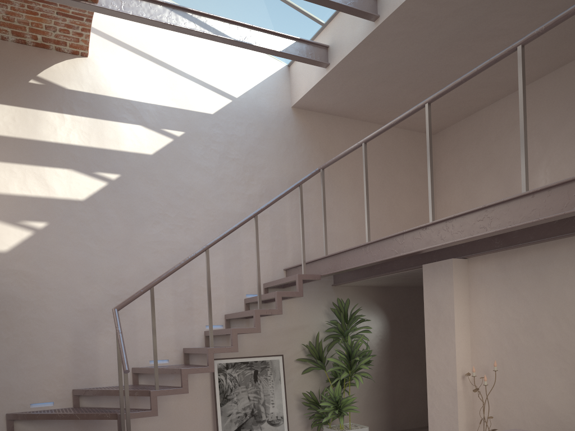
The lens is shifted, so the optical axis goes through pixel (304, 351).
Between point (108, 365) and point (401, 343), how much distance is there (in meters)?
3.90

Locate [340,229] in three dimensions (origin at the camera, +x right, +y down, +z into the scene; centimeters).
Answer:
(47, -161, 672)

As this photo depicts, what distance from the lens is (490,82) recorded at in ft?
19.5

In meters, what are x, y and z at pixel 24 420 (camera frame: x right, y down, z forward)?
(-2.76, 0.68, 5.00)

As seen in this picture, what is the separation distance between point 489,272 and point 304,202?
2858 millimetres

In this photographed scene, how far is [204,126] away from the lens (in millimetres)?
5848

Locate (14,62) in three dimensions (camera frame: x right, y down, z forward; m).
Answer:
(-2.82, -2.81, 4.95)

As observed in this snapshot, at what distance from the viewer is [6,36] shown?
16.0ft

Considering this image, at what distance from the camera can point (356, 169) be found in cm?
683

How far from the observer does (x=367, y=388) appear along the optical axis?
6.93 m

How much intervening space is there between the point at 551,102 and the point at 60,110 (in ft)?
17.5

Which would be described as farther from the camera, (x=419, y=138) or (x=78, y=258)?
(x=419, y=138)

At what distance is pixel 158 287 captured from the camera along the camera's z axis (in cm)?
561

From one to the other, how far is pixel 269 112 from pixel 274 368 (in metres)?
3.13

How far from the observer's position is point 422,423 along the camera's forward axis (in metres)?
7.39

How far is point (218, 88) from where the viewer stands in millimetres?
5922

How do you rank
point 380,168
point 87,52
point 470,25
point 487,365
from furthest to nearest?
point 380,168, point 87,52, point 470,25, point 487,365

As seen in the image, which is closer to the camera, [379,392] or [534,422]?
[534,422]

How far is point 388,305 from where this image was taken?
23.3ft

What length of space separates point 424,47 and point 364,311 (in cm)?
311

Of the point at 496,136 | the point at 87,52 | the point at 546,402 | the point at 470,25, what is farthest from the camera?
the point at 496,136

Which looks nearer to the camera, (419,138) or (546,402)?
(546,402)

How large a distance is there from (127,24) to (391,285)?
4307mm
